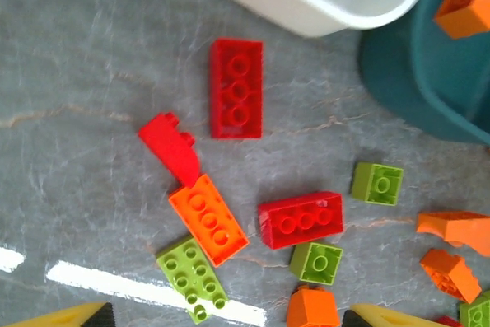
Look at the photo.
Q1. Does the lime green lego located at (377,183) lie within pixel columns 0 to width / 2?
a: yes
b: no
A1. b: no

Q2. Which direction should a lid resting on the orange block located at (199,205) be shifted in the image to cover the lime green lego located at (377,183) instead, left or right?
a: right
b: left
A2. a: right

